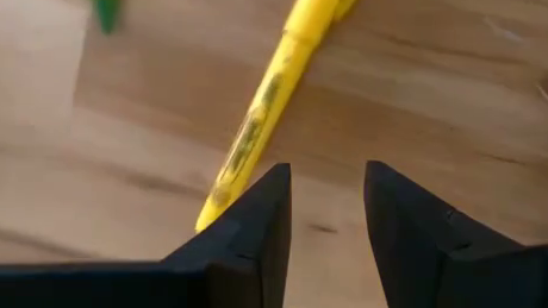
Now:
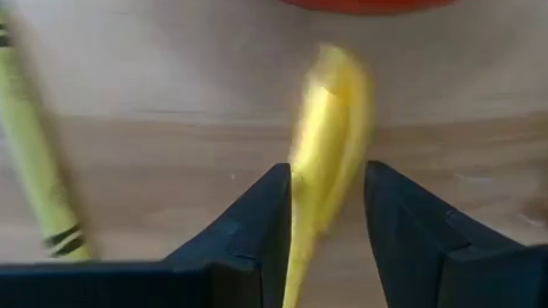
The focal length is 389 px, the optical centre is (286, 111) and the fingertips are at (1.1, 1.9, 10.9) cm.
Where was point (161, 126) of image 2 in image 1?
out of view
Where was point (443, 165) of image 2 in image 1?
[478, 8]
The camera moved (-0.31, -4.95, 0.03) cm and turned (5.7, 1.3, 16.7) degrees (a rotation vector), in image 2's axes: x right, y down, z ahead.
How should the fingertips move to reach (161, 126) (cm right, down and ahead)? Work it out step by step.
Match in image 1: out of view, so can't triangulate
Depth by eye ≈ 11.3 cm
Right of the camera = (x - centre x) * depth / focal length = (161 - 286) * 11.3 / 389 = -3.6 cm
Down from the camera = (y - centre y) * depth / focal length = (126 - 111) * 11.3 / 389 = 0.4 cm
From the fingertips = (right, down, depth) - fingertips = (-3.6, 0.4, 11.3) - (1.1, 1.9, 10.9) = (-4.7, -1.5, 0.4) cm
If I closed now, would that point be between the fingertips? maybe
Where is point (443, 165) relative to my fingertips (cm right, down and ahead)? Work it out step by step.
Match in image 1: (478, 8)
Lens distortion: small
Corrected for the turn = (478, 8) rotated by (-5.7, -1.3, -16.7) degrees = (432, 2)
Parallax in y = 2 - 165 = -163 px
Pixels from centre = 2 - 111 = -109 px
Depth = (focal length * move down - pixels from centre * move ahead) / parallax = (389 * (-4.95) - (-109) * 0.03) / (-163) = (-1925.55 - (-3.27)) / (-163) = -1922.28 / (-163) = 11.8 cm
Right of the camera = (x - centre x) * depth / focal length = (443 - 286) * 11.8 / 389 = 4.8 cm
Down from the camera = (y - centre y) * depth / focal length = (165 - 111) * 11.8 / 389 = 1.6 cm
From the fingertips = (right, down, depth) - fingertips = (4.8, 1.6, 11.8) - (1.1, 1.9, 10.9) = (3.7, -0.3, 0.9) cm
If I closed now, would that point be between the fingertips? maybe
